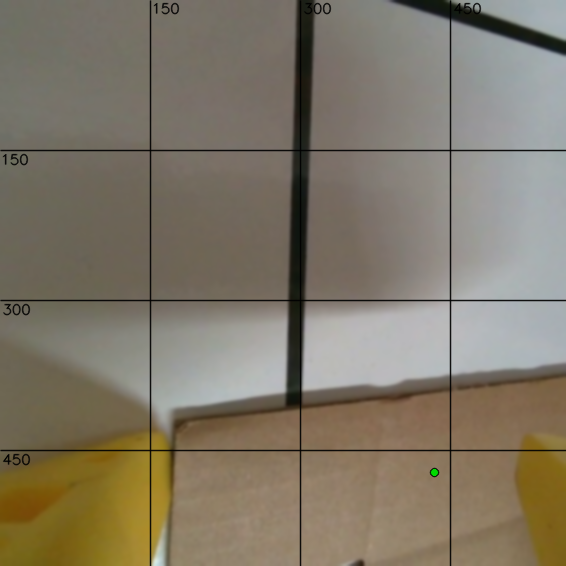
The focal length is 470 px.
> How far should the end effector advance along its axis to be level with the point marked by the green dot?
0.025 m.
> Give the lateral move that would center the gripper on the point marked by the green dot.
Right 0.026 m.
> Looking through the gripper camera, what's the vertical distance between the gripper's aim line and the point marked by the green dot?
Down 0.033 m.
